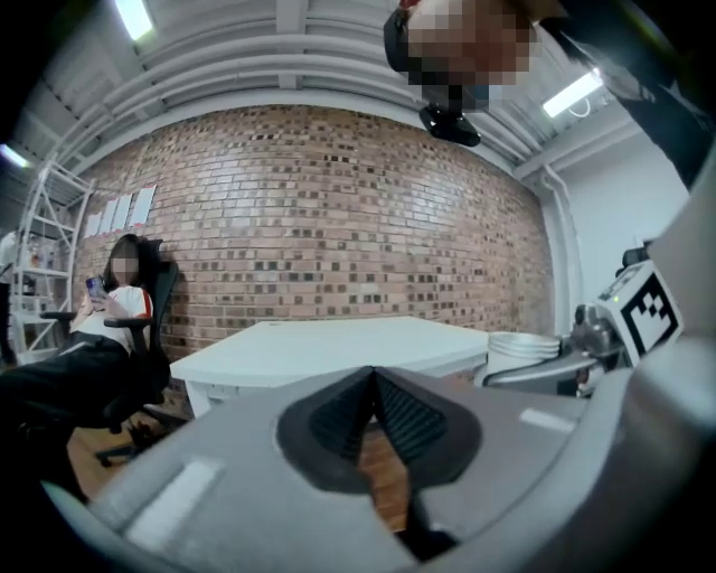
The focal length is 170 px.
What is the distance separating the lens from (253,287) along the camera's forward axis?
28.62 inches

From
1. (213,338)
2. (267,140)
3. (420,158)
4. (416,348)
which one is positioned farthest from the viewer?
(420,158)

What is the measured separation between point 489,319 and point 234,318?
166.0 centimetres

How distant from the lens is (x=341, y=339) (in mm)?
457

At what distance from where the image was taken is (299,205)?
81.0 cm

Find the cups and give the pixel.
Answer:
(525, 348)

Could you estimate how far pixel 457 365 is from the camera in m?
0.339

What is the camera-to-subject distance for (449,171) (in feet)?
3.651

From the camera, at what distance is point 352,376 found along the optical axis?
0.093 meters

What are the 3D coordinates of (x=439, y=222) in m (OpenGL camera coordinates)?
(0.501, 0.408, -1.034)

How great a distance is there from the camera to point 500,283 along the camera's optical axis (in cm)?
117.3

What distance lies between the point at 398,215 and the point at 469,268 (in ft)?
2.065

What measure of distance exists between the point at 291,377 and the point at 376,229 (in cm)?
83.7

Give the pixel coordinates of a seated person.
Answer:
[118,308]

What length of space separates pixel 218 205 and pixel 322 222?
59.6 centimetres

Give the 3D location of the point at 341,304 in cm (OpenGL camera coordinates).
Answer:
(-11.3, -11.1, -83.7)

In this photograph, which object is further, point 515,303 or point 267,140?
point 515,303

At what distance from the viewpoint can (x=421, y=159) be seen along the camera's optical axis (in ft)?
3.431

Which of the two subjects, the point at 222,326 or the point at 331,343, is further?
the point at 222,326
